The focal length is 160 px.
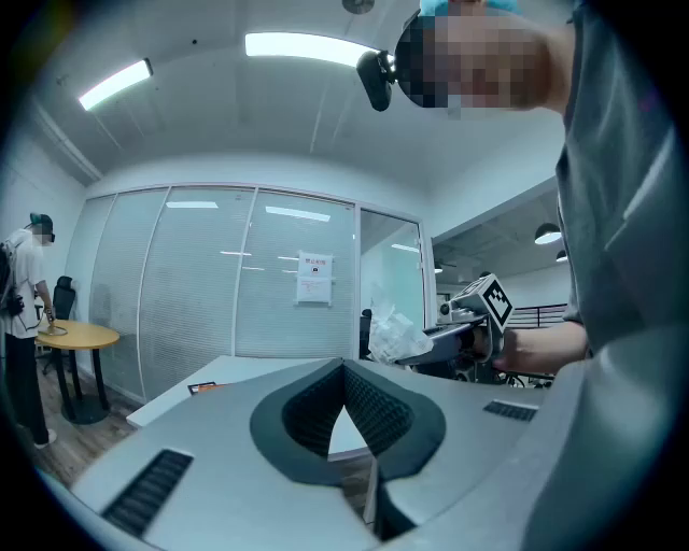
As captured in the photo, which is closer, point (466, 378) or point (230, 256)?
point (466, 378)

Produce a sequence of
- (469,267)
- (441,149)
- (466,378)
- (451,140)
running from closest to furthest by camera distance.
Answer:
(466,378), (451,140), (441,149), (469,267)

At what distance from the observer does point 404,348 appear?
5.75 inches

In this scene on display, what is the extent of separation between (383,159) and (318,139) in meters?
0.96

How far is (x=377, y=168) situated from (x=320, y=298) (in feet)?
6.18

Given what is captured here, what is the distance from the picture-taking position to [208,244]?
4.061 ft

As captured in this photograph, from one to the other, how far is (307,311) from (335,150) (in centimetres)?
204.1

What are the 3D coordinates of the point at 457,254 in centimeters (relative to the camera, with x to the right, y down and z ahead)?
(255.0, -49.8, 329.4)

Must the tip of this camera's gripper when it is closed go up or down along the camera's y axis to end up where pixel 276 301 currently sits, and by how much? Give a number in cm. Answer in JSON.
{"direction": "down", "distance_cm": 17.3}

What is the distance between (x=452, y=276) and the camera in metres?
3.87

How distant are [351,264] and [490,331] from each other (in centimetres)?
148.4

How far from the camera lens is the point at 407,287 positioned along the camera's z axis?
184.7cm

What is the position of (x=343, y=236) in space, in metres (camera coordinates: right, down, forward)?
(-0.021, -0.416, 1.658)

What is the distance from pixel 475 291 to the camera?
0.19m

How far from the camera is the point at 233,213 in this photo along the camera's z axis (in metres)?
1.35

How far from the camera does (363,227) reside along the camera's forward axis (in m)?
1.78

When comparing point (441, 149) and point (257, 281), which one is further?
point (441, 149)

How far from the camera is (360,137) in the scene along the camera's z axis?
1.86 m

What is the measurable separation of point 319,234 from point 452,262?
345.4 cm

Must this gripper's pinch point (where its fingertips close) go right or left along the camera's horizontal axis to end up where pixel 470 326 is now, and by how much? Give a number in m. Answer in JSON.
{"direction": "right", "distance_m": 0.147}

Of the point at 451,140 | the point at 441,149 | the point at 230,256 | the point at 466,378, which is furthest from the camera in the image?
the point at 441,149

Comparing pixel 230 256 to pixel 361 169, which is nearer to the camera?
pixel 230 256

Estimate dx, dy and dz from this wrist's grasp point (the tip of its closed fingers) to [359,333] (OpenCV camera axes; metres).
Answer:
(0.118, 0.496, 1.398)

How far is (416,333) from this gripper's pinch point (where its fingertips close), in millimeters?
73

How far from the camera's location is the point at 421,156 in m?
2.10

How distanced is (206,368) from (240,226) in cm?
123.4

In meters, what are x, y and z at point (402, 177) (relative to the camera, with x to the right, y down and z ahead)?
(0.819, -1.451, 2.087)
